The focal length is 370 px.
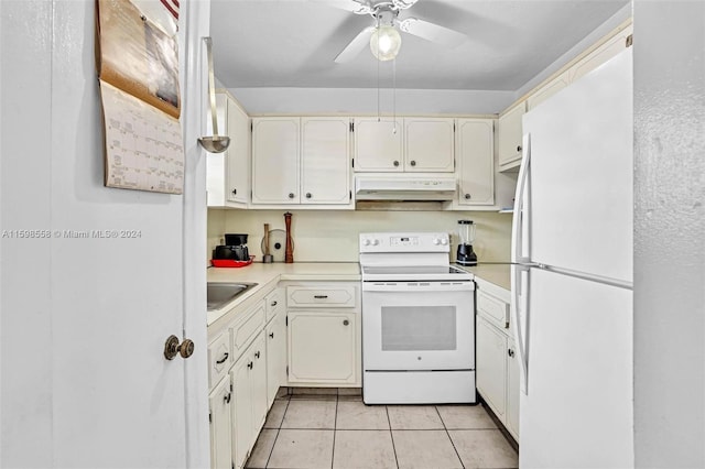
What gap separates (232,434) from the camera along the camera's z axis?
1.56 m

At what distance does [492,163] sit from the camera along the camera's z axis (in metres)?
3.00

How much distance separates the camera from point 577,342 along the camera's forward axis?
3.57ft

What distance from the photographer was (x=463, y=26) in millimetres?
2244

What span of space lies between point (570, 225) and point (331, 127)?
2207mm

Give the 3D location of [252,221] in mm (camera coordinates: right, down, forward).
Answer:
(-874, -111, 3225)

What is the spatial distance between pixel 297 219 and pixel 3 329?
2850 millimetres

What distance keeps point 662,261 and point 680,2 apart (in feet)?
0.91

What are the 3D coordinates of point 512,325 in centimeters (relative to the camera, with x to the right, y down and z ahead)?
(64, 36, 146)

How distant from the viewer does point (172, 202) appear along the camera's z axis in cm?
77

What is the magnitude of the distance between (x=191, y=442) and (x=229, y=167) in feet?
6.46

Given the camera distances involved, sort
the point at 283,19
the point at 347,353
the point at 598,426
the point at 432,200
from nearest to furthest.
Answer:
the point at 598,426
the point at 283,19
the point at 347,353
the point at 432,200

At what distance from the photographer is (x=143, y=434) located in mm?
659

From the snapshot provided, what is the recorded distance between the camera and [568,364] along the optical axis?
3.71 ft

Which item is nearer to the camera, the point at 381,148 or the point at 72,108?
the point at 72,108

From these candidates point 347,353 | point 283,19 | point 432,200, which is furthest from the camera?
point 432,200

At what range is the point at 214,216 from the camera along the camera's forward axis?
2959 mm

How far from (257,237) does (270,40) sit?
1568 millimetres

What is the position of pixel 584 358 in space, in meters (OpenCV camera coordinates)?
(0.67, 0.36, 1.06)

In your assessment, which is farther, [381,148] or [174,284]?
[381,148]

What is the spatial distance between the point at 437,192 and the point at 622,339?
2.08 metres

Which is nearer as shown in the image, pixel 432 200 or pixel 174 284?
pixel 174 284

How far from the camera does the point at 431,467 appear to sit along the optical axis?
73.8 inches
